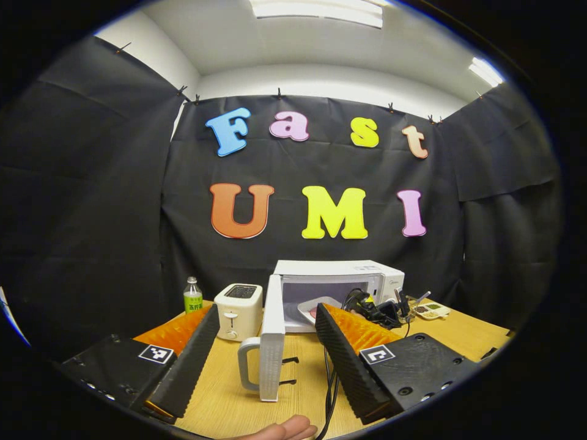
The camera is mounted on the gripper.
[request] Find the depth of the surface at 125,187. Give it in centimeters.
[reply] 55.4
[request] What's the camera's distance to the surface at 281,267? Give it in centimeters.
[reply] 61.4
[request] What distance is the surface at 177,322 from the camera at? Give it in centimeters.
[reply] 9.4
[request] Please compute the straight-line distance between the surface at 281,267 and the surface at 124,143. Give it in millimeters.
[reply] 840
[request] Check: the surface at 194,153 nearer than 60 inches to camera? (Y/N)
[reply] Y
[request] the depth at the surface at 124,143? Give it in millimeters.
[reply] 512
